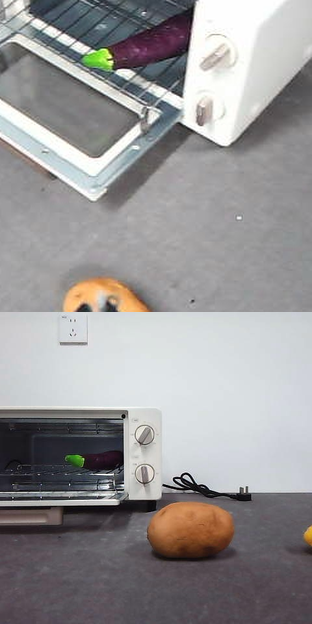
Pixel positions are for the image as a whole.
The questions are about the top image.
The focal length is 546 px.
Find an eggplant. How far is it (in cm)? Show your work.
Pixel: (150, 44)
Edge pixels: (136, 34), (149, 63)
Span in the image = sqrt((149 - 136)^2 + (63 - 34)^2) = 32 px
Actual span: about 3.5 cm
Depth = focal length * actual span / span in the image = 546 * 3.5 / 32 = 59.7 cm
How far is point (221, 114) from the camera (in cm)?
59.5
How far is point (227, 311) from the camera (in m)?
0.550
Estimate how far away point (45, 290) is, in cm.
56.8
